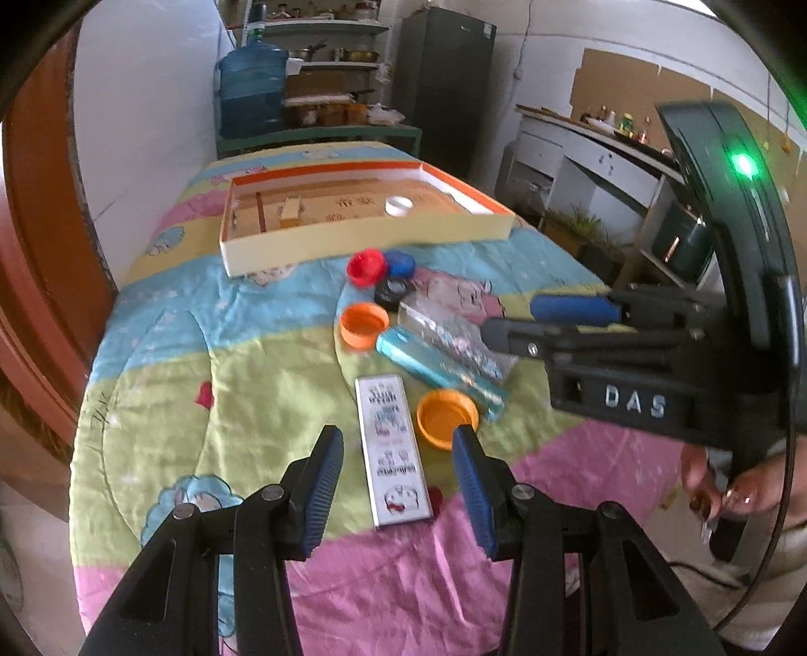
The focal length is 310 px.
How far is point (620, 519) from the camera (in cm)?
5.7
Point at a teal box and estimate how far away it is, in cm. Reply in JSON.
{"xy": [439, 371], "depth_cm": 17.0}
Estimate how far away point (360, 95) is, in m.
1.66
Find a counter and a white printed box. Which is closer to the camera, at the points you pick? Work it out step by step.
Counter: pixel (595, 156), depth ≈ 90.1 cm
White printed box: pixel (394, 444), depth ≈ 13.6 cm
Comparison: 13.6 < 90.1
Answer: white printed box
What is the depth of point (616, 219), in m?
1.17
